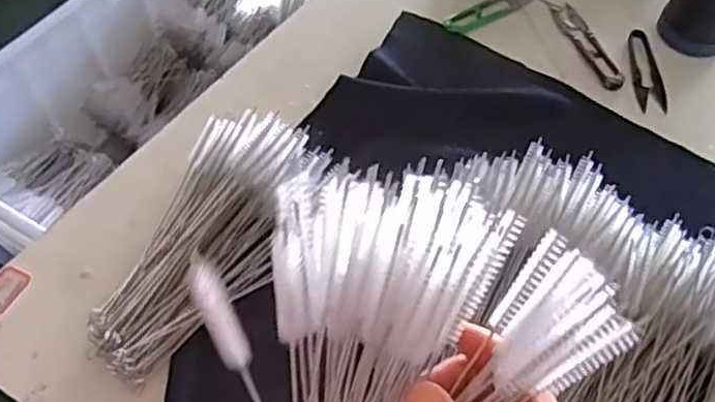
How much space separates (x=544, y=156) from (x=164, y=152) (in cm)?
29.9

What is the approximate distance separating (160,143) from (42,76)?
0.472m

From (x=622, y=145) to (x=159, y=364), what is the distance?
40.8 centimetres

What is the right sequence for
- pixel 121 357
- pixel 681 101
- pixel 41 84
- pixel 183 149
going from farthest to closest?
pixel 41 84
pixel 681 101
pixel 183 149
pixel 121 357

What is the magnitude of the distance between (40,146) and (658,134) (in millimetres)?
771

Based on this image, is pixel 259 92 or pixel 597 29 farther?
pixel 597 29

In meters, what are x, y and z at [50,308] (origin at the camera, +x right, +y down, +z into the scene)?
(-0.219, 0.077, 0.517)

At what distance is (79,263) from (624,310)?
0.390m

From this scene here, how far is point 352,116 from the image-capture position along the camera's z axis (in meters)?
0.610

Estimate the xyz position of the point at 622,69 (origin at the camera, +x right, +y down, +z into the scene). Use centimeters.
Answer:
(24.8, -12.3, 66.0)

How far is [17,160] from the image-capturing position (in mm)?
957

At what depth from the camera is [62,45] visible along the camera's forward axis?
3.231ft

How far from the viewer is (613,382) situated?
45.5 centimetres

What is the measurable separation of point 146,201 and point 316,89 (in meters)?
0.177

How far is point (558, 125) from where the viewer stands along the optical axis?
1.964 feet

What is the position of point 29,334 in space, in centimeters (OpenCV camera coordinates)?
(-22.8, 9.4, 50.6)

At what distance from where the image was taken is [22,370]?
19.20 inches

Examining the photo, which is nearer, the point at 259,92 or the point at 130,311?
the point at 130,311

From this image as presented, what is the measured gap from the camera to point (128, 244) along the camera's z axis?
0.537m

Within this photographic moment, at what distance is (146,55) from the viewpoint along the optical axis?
1.082 meters

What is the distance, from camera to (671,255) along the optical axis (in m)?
0.480

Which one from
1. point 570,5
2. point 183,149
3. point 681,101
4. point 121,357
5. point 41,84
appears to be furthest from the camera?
point 41,84

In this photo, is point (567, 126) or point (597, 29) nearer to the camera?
point (567, 126)
